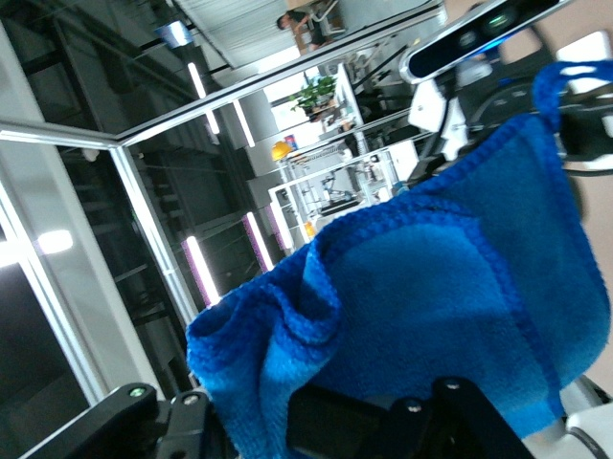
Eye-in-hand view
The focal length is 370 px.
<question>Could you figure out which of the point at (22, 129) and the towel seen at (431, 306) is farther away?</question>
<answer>The point at (22, 129)</answer>
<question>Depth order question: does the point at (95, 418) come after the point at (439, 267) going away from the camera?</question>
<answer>No</answer>
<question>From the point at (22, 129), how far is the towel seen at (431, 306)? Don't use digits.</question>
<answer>Thirty-nine inches</answer>
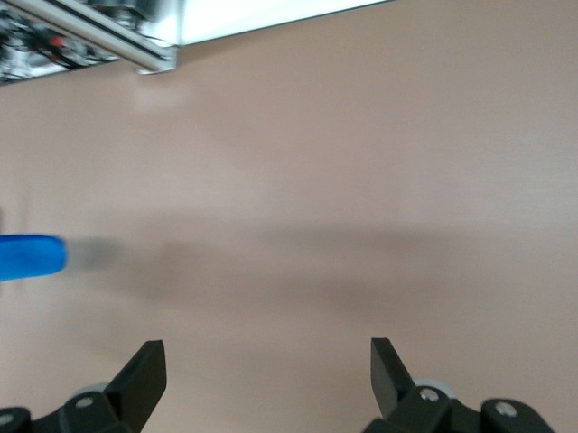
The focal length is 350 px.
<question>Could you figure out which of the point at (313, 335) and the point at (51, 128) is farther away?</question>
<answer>The point at (51, 128)</answer>
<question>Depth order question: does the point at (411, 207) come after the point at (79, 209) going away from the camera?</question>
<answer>No</answer>
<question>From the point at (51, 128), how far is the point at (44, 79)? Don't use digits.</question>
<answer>Five inches</answer>
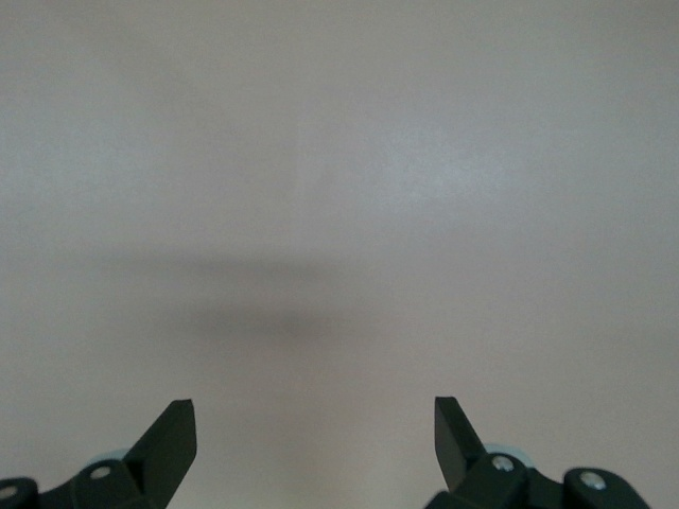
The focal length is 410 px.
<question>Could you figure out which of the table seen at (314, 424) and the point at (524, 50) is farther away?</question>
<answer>The table seen at (314, 424)</answer>
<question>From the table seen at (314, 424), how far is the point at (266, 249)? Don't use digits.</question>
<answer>Eleven inches</answer>
